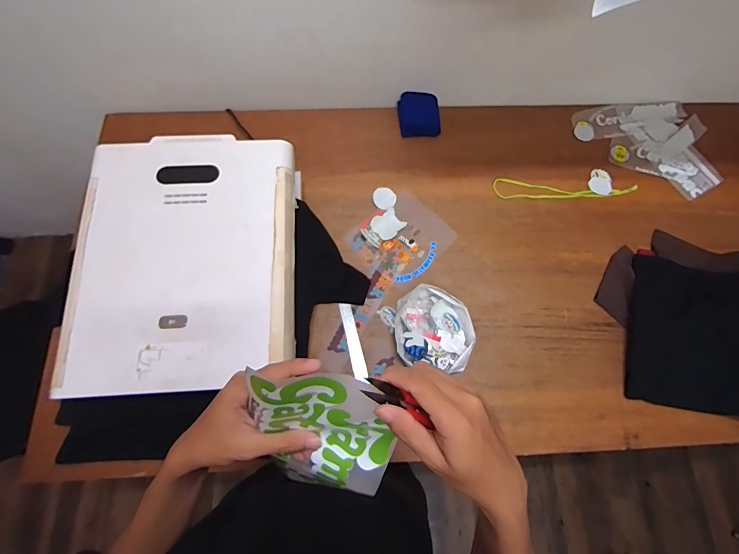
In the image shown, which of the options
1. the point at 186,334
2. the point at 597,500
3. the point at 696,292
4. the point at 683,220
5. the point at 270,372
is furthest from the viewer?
the point at 597,500

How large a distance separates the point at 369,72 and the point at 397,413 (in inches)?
37.60

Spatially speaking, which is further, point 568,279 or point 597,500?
point 597,500

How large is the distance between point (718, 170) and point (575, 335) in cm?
65.9

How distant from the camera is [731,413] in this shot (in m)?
0.835

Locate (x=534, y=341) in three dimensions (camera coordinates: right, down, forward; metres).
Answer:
(0.374, 0.146, 0.846)

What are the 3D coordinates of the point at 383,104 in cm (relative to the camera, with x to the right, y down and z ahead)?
(3.9, -48.7, 105.2)

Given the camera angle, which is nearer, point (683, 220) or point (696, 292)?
point (696, 292)

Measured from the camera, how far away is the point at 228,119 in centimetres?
103.7

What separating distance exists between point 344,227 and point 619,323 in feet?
2.239

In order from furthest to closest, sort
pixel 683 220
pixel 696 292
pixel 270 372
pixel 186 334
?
1. pixel 683 220
2. pixel 696 292
3. pixel 186 334
4. pixel 270 372

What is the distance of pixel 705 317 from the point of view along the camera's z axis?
2.815 feet

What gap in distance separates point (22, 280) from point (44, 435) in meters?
1.223

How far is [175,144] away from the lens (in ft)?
2.561

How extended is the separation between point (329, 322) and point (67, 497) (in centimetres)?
132.6

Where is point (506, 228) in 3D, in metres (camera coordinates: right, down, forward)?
(0.344, -0.123, 0.937)

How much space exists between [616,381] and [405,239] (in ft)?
1.860

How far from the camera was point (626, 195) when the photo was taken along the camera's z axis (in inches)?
38.58

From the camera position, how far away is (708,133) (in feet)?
3.436

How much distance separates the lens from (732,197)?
0.985 m

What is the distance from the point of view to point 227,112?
1043mm

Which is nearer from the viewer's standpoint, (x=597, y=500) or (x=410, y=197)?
(x=410, y=197)

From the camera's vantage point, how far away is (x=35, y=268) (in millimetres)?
1613
